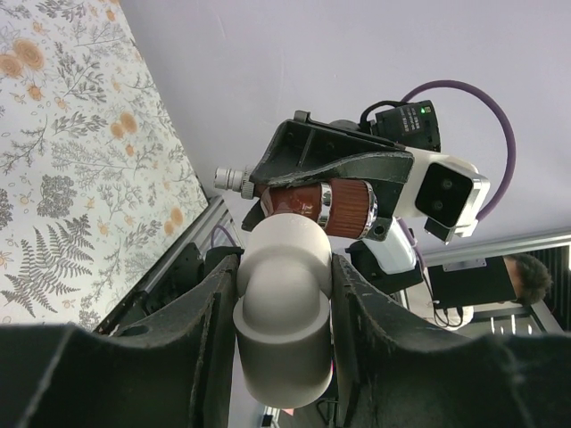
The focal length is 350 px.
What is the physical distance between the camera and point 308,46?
71.7cm

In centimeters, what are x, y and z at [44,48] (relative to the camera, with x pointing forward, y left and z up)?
(50.1, 35.7, 24.1)

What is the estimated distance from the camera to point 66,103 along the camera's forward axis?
517mm

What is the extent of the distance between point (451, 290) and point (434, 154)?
82.6 cm

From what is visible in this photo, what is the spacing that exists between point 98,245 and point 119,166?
0.494 ft

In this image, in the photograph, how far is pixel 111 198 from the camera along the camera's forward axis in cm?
56.4

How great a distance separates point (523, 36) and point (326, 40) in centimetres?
37.0

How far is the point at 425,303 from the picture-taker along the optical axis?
3.351 feet

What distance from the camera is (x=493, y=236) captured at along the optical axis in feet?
2.794

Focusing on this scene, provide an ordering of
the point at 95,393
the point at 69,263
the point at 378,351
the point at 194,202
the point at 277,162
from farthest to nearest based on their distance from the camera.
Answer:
the point at 194,202 → the point at 69,263 → the point at 277,162 → the point at 378,351 → the point at 95,393

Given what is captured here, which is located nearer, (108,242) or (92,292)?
(92,292)

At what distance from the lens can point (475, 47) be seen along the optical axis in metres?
0.671

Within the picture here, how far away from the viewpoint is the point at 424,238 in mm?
889

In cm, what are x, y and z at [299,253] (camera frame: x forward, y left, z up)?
(12.6, -0.3, -1.4)

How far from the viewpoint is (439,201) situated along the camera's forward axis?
26.8 cm

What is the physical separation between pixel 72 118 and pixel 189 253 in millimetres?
323

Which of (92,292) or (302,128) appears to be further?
(92,292)

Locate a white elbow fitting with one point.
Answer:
(285, 294)
